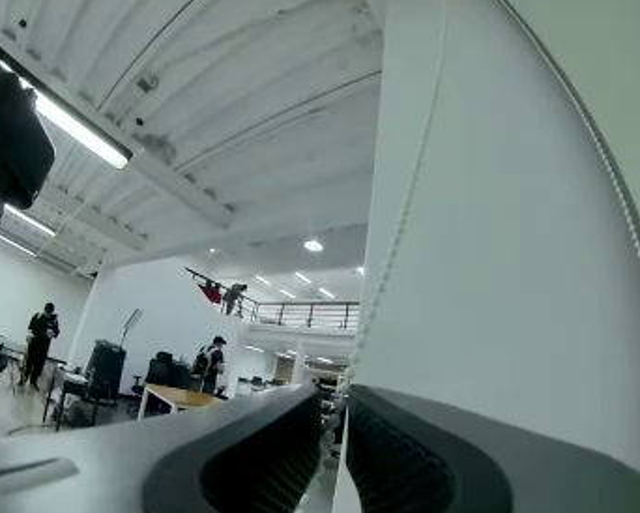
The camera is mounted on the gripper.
What's the camera depth reading for pixel [255, 218], in centimetres?
=> 226
Is pixel [298, 128] located more distant from the camera compared to pixel [122, 324]? Yes or no?
=> no
checking depth order, pixel [167, 51] or pixel [128, 218] nearer the camera?
=> pixel [167, 51]
Distance of pixel [126, 321] from the lens, in centimetres?
=> 393
How far does pixel [255, 218] sit from pixel [128, 218], in centimetres?
=> 185
From the camera, how far is pixel [289, 339], in centimetres?
=> 458
